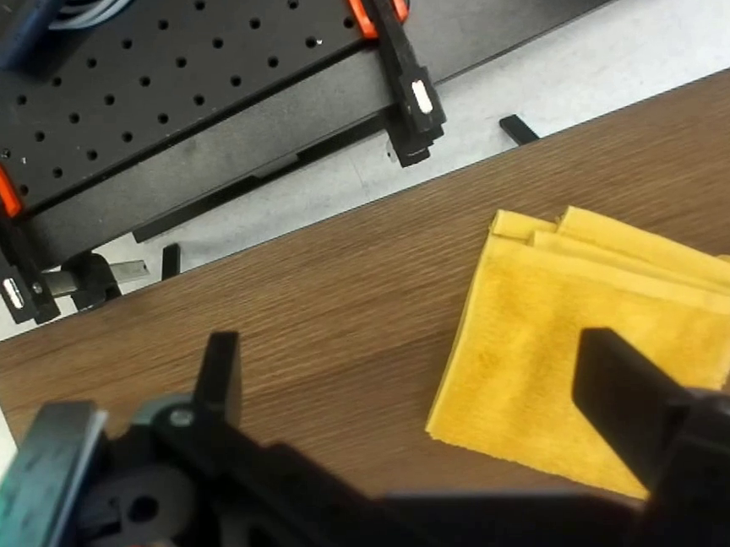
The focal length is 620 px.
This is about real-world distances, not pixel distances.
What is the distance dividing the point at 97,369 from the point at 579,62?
3.002 feet

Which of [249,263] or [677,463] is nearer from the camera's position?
[677,463]

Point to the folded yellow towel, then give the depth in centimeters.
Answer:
[525, 343], 46.7 centimeters

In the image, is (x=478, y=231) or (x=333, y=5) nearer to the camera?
(x=333, y=5)

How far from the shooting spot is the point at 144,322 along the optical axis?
0.47 meters

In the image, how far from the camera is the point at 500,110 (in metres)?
1.06

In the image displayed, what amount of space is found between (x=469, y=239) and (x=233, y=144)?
0.19 meters

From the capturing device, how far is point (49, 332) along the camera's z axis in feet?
1.52

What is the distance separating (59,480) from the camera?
89 millimetres

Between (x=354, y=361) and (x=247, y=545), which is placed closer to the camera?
(x=247, y=545)

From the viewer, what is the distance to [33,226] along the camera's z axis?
39.4cm

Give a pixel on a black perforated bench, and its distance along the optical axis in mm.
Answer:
(171, 75), 381 mm

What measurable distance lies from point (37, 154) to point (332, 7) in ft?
0.68

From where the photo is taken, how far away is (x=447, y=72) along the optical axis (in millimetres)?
394

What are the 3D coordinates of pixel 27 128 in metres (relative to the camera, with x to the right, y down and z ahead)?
(-0.216, -0.093, 0.382)

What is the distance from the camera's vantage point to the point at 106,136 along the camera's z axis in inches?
15.10

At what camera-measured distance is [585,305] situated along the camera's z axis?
462mm

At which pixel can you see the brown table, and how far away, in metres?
(340, 336), 0.472 metres

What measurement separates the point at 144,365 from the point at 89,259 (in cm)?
9.2

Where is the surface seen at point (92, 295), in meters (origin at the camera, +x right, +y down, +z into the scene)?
(-0.210, 0.017, 0.460)
